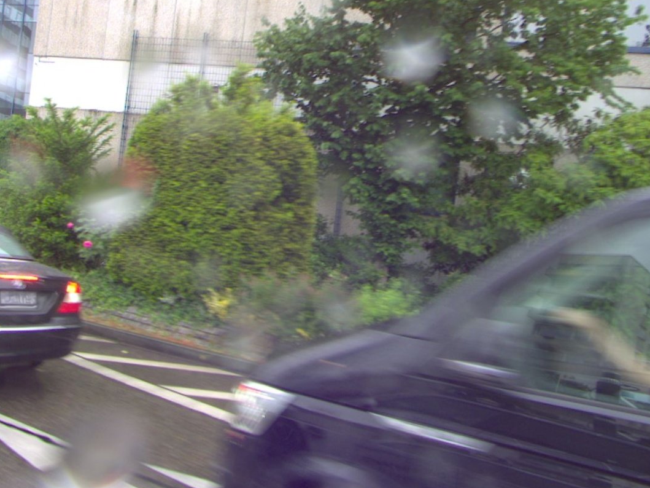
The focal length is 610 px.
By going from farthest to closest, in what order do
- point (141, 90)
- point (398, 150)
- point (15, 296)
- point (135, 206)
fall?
point (141, 90), point (398, 150), point (135, 206), point (15, 296)

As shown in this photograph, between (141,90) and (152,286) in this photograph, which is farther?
(141,90)

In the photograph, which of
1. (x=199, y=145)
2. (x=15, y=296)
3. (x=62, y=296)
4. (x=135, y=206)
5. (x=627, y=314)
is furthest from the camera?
(x=135, y=206)

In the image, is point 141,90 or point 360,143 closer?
point 360,143

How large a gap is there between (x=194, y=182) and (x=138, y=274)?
1589 mm

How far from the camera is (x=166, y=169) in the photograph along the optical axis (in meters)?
8.50

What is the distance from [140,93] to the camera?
1915 centimetres

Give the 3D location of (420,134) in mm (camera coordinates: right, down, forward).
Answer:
(1981, -2243, 13214)

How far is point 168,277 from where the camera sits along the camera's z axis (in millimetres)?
8410

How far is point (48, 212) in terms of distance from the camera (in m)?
10.1

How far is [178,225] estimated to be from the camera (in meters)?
8.36

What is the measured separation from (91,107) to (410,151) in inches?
435

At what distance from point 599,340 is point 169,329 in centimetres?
692

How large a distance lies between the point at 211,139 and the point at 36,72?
1489cm

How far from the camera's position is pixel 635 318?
1791mm

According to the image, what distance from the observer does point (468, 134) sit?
44.1ft

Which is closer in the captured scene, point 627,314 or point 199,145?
point 627,314

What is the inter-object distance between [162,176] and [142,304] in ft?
6.00

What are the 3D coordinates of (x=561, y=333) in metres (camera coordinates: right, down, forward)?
(0.71, 0.26, 1.91)

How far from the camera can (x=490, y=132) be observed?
13.4 m

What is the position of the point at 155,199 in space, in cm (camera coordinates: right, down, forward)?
(-246, -62, 852)

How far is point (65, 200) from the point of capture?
32.7 feet

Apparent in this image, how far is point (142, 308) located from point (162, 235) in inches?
42.9
